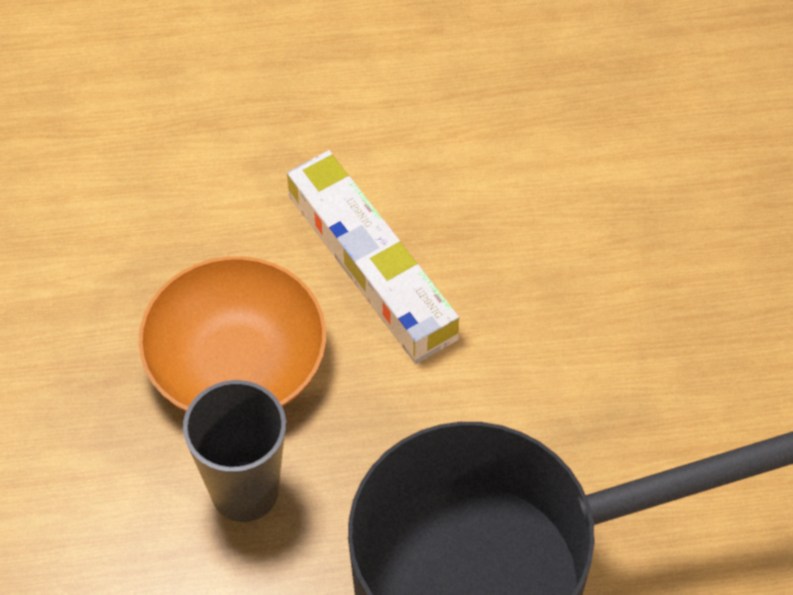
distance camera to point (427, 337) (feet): 5.0
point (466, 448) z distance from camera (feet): 4.8
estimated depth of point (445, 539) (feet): 4.8
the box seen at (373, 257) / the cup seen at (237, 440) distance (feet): 0.6
